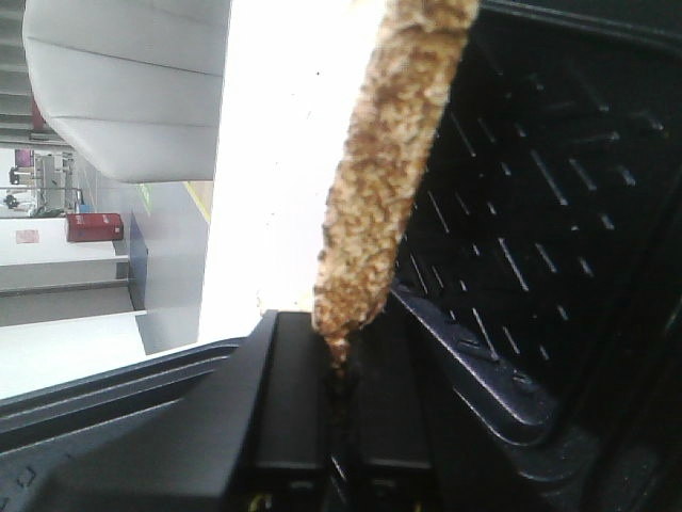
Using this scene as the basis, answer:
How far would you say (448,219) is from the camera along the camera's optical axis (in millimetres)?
173

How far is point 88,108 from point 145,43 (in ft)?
0.604

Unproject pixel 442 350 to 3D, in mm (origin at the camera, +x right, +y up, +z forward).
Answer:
(34, -40, 176)

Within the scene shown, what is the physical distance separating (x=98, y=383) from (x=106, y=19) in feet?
3.484

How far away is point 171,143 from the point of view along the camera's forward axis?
117.1 centimetres

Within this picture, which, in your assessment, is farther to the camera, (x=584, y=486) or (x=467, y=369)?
(x=467, y=369)

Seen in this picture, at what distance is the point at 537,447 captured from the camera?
0.143m

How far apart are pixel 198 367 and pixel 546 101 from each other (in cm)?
15.3

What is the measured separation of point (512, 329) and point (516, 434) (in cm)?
3.0

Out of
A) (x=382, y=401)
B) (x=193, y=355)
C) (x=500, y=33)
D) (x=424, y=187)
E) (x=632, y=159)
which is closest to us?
(x=382, y=401)

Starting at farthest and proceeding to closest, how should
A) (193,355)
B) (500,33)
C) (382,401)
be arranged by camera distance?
(193,355), (500,33), (382,401)

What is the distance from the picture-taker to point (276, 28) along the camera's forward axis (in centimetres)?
41.2

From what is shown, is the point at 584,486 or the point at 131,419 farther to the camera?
the point at 131,419

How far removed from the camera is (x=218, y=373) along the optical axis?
0.086 m

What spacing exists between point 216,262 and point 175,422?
502 millimetres

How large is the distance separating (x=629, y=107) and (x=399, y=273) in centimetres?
10.0

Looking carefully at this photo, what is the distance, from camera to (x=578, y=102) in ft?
0.422

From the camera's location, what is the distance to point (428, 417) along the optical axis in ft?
0.265

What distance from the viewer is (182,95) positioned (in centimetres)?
118.6

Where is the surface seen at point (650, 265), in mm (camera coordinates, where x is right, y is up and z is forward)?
(67, -7, 115)

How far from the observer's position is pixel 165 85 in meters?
1.165

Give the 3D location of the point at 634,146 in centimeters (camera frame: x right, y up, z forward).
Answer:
(6.5, 1.9, 11.7)

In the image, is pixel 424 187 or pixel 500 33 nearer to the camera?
pixel 500 33
